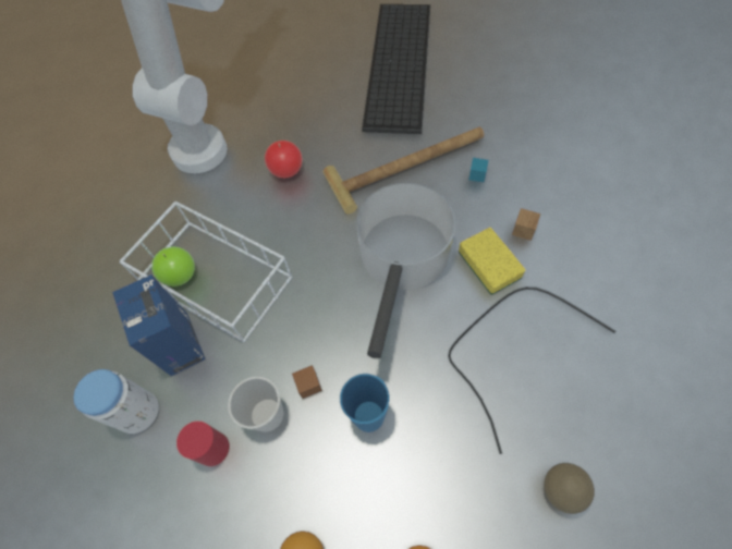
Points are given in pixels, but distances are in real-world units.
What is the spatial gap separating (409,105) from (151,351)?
0.724 m

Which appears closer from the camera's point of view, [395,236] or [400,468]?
[400,468]

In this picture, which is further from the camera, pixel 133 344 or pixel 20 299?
pixel 20 299

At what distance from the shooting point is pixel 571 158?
1011mm

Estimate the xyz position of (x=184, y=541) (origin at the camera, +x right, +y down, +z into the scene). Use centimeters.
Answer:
(-26.1, 38.5, 71.8)

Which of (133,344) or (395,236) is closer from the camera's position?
(133,344)

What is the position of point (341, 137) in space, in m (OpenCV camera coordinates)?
(-0.053, -0.296, 1.075)

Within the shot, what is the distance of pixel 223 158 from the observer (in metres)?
1.060

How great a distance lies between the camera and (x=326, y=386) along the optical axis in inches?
32.07

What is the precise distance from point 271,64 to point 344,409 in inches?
34.68

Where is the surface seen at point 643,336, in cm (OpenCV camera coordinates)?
(46.5, 10.3, 82.2)

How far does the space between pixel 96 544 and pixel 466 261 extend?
2.394ft

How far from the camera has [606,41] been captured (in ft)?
3.848

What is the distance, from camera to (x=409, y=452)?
29.80 inches

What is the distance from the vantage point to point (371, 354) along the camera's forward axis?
71.5 cm

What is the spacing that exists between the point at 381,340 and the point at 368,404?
0.135m

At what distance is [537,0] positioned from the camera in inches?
49.68

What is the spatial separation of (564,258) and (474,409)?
0.331 m

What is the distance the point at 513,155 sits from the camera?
1.024m

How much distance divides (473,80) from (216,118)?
1.945ft

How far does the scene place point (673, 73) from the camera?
1.110 meters
